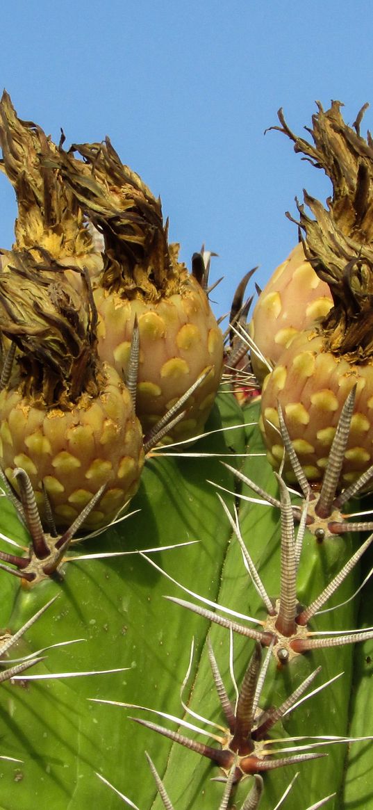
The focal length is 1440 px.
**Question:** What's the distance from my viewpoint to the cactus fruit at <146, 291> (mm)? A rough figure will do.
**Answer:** roughly 293 millimetres

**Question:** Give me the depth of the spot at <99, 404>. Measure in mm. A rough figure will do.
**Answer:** roughly 271 millimetres

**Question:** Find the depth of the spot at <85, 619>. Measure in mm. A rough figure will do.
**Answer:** roughly 274 millimetres

